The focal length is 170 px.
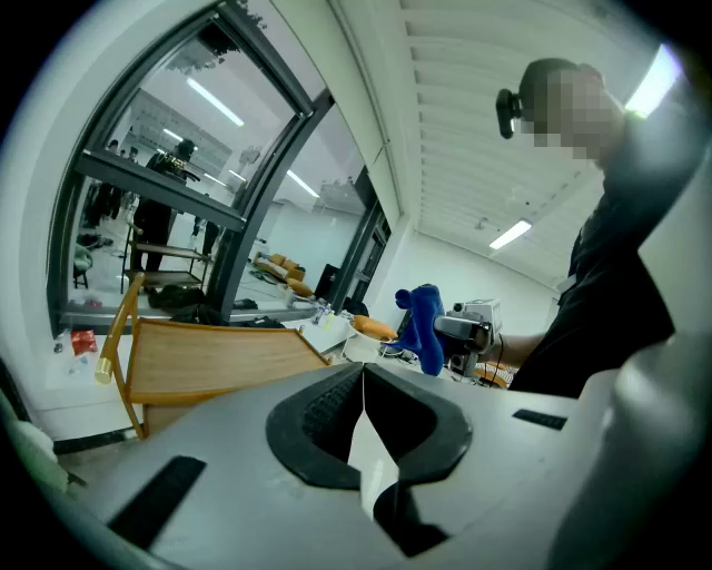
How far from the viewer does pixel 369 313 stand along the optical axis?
10.691 ft

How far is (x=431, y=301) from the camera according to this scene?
241 mm

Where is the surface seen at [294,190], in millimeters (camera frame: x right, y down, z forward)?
(-570, -795, 1297)

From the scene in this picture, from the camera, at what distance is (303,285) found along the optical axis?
238.1cm

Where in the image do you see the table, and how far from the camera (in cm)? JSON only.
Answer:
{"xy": [211, 357], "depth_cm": 38.1}

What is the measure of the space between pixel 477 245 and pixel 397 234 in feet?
6.611

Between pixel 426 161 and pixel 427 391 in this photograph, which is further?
pixel 426 161

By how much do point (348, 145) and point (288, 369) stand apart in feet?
6.140

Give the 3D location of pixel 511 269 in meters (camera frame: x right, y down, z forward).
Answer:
(3.716, -0.306, 3.300)

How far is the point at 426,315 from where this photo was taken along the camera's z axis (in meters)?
0.237

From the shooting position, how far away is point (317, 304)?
92.36 inches

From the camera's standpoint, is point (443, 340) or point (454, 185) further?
point (454, 185)

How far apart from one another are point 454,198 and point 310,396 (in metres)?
3.240

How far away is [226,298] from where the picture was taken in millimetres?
831

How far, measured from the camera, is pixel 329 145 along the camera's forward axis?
1.258 meters

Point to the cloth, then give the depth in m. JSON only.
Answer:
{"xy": [419, 323], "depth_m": 0.240}

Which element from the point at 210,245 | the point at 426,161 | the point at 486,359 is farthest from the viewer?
the point at 426,161

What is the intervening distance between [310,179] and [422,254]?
3157 mm

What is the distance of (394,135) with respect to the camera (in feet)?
4.821
